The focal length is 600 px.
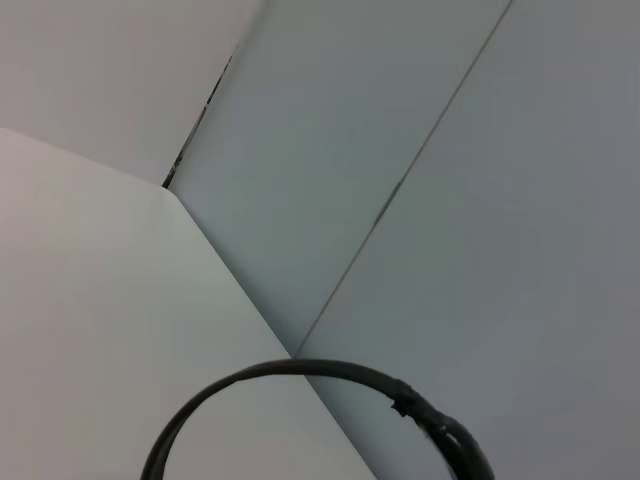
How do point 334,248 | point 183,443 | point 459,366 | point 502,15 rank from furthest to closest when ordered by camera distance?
point 334,248, point 502,15, point 459,366, point 183,443

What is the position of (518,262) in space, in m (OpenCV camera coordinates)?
(0.146, 0.016, 0.463)

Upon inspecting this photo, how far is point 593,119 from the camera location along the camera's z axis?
0.45 meters

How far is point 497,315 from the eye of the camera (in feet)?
1.53

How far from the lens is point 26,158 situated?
68.6cm

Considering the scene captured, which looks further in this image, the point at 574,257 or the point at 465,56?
the point at 465,56

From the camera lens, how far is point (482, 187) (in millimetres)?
505

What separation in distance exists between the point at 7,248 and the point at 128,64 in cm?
35.4

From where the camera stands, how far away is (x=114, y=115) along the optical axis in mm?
787

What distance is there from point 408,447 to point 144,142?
0.55m

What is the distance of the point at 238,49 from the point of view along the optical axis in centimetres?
81.9

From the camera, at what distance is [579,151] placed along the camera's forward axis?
0.45m

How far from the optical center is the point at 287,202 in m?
0.69

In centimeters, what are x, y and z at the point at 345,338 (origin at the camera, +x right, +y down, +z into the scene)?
(1.8, 9.3, 57.9)

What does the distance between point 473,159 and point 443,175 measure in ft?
0.10

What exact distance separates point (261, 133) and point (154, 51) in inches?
6.78

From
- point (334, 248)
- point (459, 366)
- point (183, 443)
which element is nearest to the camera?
point (183, 443)

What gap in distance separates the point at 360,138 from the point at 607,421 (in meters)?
0.35

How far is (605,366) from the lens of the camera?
0.40 metres

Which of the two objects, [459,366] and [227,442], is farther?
[459,366]

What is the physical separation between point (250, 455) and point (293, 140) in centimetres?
38.7

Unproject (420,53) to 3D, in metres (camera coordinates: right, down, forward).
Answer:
(0.091, -0.183, 0.592)
